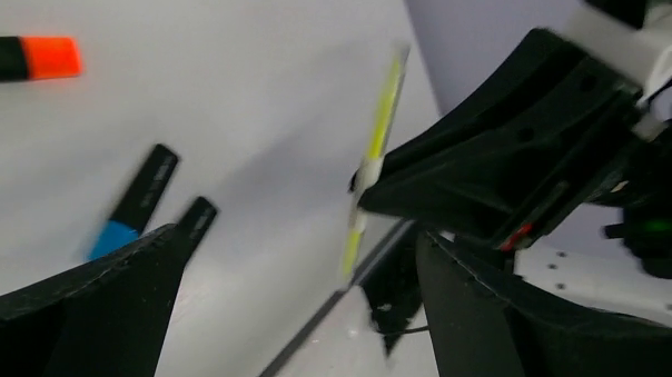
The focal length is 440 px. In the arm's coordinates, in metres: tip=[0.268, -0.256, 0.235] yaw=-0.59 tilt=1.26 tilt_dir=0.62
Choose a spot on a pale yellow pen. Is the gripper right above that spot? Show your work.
Pale yellow pen: at (372, 165)
Where the gripper would land: (68, 258)
Gap right in the picture ≈ 0.050 m
Gap up in the picture ≈ 0.037 m
Picture right, in the arm's axes = (cos(yaw), sin(yaw)) = (cos(-0.59), sin(-0.59)) = (0.831, -0.556)
Picture up, in the arm's axes = (-sin(yaw), cos(yaw)) = (0.556, 0.831)
Move = gap right × picture right + gap up × picture up = 0.050 × (0.831, -0.556) + 0.037 × (0.556, 0.831) = (0.062, 0.003) m
Goal = tip + move = (0.268, -0.256) + (0.062, 0.003) = (0.330, -0.253) m
Length of the move = √(0.062² + 0.003²) = 0.062 m
Lined up (within 0.02 m)? 0.062 ≥ 0.02, so no
